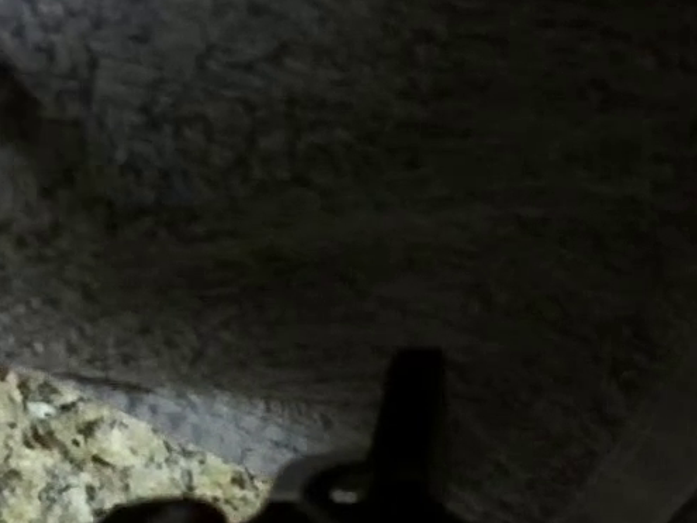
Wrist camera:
Does the grey towel located at (307, 62) fall at a range of less than 30 cm from the camera?
=> yes
which is nearer, pixel (140, 508) or pixel (693, 351)
=> pixel (140, 508)
Compute the depth of pixel (86, 51) in camera coordinates. (Unit: cm)
=> 15.5 cm
